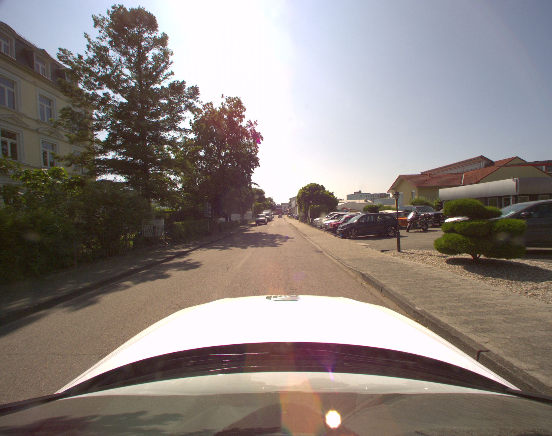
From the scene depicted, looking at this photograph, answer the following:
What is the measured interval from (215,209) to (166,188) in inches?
406

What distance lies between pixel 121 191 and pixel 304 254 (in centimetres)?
793

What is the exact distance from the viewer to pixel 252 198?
3852cm

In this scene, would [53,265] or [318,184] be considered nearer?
[53,265]

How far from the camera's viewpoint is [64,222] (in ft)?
21.7

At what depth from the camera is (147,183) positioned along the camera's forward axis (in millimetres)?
11517

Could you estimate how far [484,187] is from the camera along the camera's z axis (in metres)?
18.3

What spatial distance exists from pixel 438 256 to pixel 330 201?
80.6ft

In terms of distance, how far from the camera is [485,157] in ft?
94.9

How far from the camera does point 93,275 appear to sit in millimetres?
6017

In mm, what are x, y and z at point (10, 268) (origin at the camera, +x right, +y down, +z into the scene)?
(-6772, 1280, 5201)

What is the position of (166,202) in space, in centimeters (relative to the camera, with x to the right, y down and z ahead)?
(-839, -106, 1533)

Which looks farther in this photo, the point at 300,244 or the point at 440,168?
the point at 440,168

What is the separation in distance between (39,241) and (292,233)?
15.1 metres

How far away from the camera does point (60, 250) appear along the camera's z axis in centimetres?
638

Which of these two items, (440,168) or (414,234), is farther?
(440,168)

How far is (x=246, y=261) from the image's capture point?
7216 mm

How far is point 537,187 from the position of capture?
620 inches

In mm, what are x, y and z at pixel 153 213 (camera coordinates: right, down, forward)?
(-6368, -178, 10390)

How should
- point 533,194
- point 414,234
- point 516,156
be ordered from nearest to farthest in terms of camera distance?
point 414,234, point 533,194, point 516,156

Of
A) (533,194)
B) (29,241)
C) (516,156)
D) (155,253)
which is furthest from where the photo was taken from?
(516,156)

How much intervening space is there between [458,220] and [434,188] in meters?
29.7

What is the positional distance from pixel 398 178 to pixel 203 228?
30.1 m
